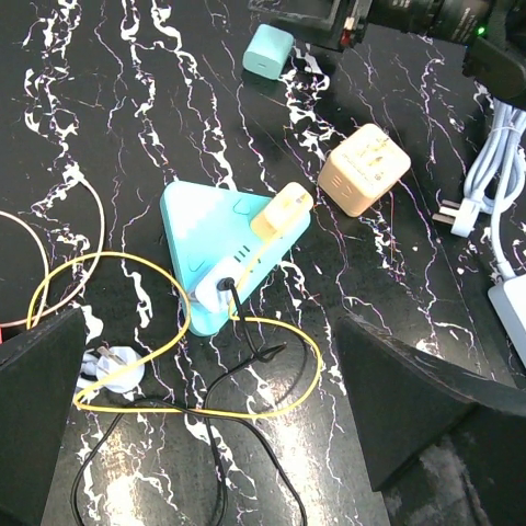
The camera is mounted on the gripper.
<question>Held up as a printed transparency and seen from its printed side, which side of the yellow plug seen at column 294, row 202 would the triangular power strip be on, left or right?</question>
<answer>Left</answer>
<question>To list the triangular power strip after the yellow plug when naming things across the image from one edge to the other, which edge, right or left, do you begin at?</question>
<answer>Right</answer>
